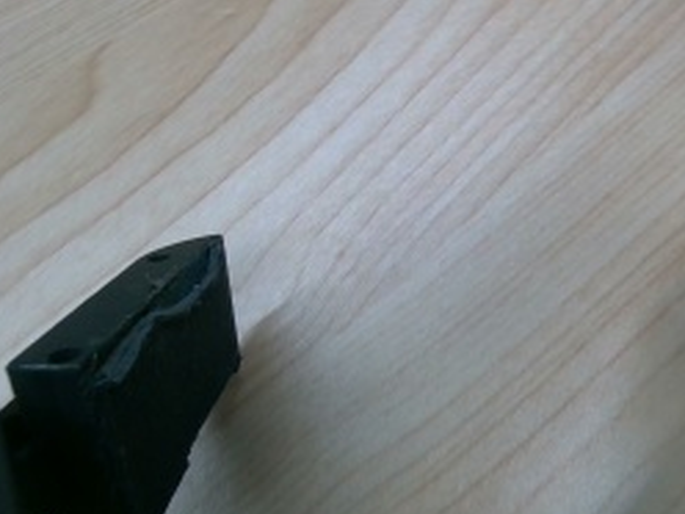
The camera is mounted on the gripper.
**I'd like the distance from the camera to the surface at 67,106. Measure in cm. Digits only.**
13.3

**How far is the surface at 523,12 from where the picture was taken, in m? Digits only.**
0.132

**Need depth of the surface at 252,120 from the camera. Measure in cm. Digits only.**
12.6

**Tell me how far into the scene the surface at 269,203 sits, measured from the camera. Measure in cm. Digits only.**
11.6

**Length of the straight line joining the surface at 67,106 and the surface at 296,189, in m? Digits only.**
0.053

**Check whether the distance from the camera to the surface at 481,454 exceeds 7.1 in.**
Nope.

